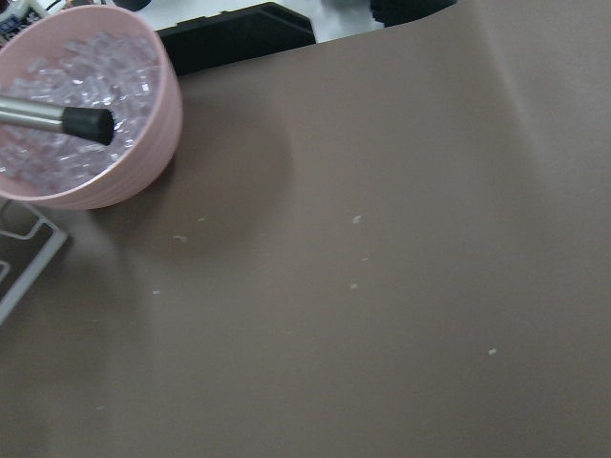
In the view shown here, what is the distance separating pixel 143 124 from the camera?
1.322 feet

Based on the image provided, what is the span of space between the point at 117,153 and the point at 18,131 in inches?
4.10

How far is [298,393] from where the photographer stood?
13.85 inches

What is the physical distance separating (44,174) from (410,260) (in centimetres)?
33.9

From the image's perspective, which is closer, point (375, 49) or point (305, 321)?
point (305, 321)

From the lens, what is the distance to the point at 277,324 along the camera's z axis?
373 millimetres

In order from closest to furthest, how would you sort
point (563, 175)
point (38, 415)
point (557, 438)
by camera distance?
point (557, 438) → point (563, 175) → point (38, 415)

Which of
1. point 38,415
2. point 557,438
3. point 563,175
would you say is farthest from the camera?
point 38,415

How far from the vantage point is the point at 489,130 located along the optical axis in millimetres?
390

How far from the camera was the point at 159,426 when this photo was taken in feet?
1.20

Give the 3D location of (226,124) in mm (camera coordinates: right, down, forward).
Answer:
(-80, -109, 451)

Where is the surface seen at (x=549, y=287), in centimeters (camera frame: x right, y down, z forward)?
(18.6, 4.3, 33.8)

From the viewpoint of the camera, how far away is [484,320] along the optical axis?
0.34 metres

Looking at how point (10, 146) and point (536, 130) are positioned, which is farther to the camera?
point (10, 146)

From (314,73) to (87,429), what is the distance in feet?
1.28

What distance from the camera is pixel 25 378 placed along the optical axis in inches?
16.04

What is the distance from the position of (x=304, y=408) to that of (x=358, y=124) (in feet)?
0.84

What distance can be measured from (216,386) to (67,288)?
18.3 cm

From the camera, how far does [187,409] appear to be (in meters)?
0.37

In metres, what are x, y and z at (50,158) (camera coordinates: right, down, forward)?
(-0.238, -0.068, 0.412)

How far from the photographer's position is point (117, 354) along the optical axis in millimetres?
395

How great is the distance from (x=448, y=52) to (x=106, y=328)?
41.1 centimetres

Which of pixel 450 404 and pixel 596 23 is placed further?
pixel 596 23
